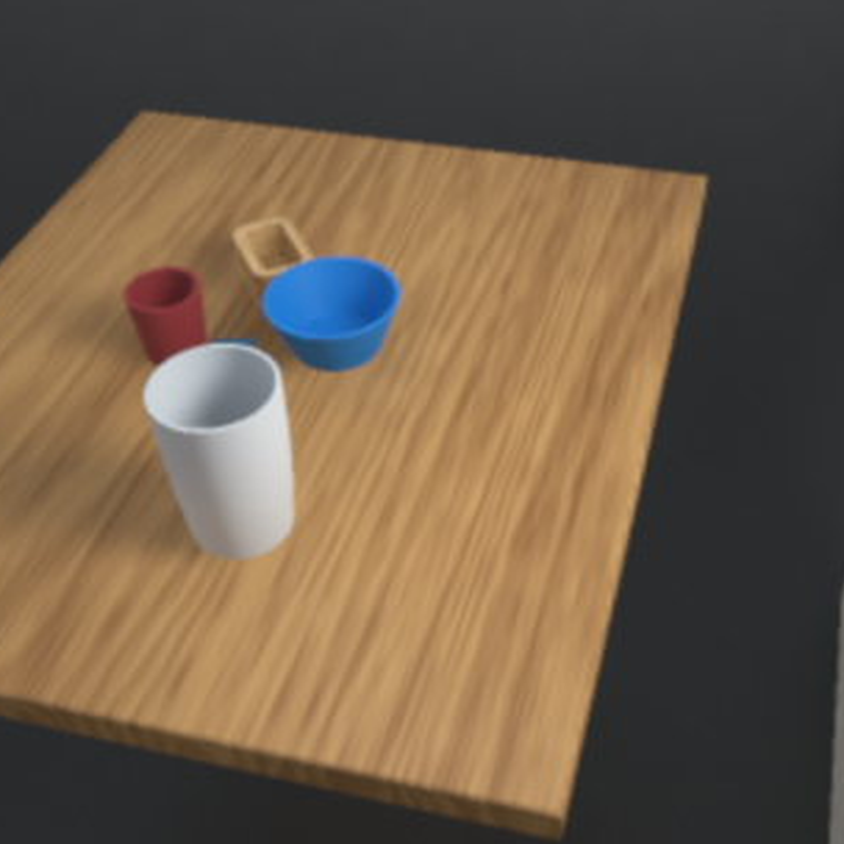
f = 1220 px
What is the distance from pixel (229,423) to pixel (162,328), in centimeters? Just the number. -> 15
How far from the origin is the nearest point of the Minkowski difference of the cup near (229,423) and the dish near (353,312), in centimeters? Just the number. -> 11
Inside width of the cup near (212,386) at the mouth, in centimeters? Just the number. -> 8
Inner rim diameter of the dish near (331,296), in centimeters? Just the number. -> 10
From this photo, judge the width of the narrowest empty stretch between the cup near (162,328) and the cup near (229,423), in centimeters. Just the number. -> 14
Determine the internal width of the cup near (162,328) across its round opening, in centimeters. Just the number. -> 5
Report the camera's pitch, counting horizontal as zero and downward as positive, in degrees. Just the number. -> 42
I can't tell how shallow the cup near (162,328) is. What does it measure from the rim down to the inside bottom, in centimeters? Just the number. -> 6
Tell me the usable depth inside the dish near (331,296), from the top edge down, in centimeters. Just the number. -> 4
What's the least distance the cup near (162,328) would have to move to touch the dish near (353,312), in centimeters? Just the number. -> 5
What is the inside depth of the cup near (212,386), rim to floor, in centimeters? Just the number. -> 12
